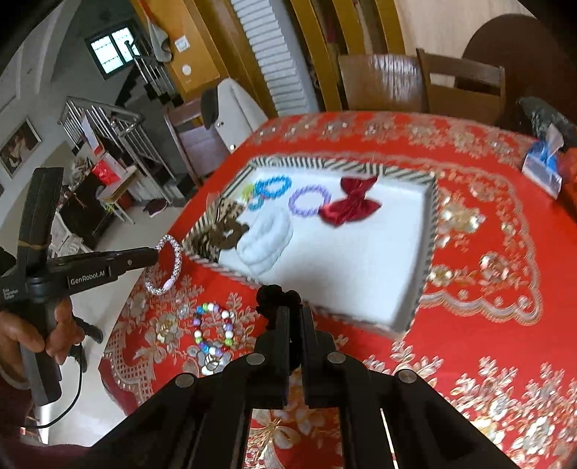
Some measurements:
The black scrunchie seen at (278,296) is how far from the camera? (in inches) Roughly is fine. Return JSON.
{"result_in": 5}
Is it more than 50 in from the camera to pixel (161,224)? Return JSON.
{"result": true}
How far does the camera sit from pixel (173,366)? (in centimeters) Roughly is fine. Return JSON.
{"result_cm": 23}
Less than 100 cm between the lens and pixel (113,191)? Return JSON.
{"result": false}
